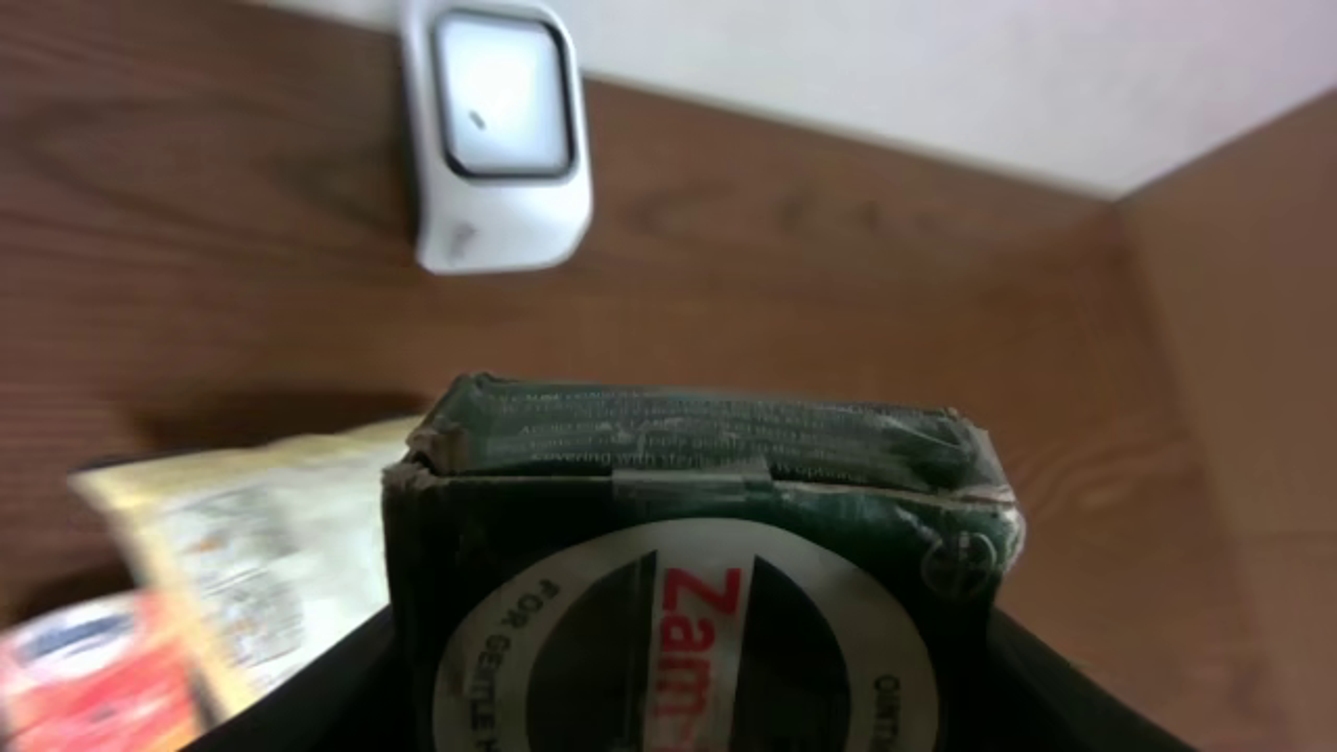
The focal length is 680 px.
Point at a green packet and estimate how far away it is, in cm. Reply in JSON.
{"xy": [698, 567], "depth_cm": 6.5}
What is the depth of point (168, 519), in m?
0.230
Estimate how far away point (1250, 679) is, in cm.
65.4
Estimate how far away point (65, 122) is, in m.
0.300
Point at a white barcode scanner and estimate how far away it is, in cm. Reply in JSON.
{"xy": [489, 53], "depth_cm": 32.2}
